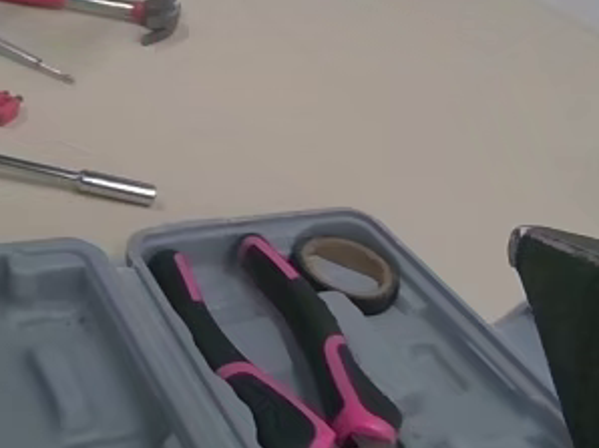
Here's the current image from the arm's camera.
**Question:** Give me the direct distance from the spot at (x=25, y=294) to the spot at (x=173, y=39). In meters, please.
**Answer:** 0.278

**Question:** Give me the direct distance from the spot at (x=135, y=201) to the spot at (x=11, y=125). In meters, please.
**Answer:** 0.078

**Question:** Give me the direct distance from the spot at (x=29, y=157) to the spot at (x=155, y=438). In meters, please.
**Answer:** 0.168

**Question:** What's the depth of the spot at (x=73, y=15) in this frame, in meters?
**Answer:** 0.484

**Question:** Can you tell if the spot at (x=173, y=39) is closer to the camera than the spot at (x=11, y=125)? Return a boolean.
**Answer:** false

